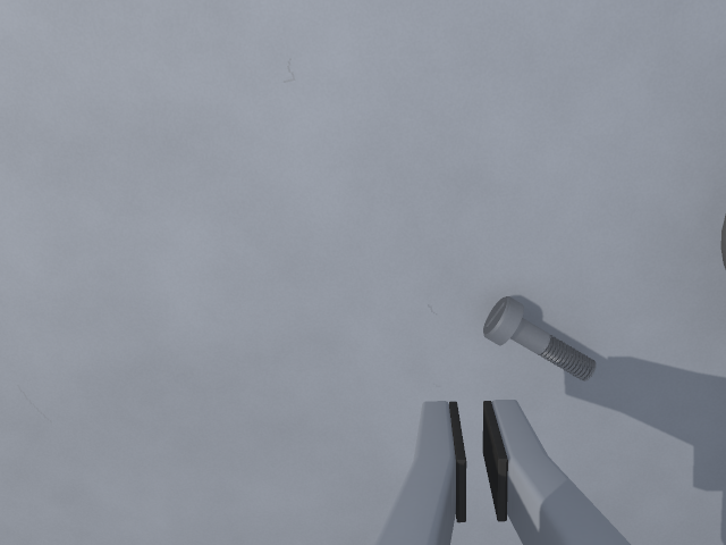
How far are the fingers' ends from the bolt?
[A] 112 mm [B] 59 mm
B
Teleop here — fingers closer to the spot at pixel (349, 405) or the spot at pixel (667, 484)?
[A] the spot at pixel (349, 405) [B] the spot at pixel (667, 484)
A
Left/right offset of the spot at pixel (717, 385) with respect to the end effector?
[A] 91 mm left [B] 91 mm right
B
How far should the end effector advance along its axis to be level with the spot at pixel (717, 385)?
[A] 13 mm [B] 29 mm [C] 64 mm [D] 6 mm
C
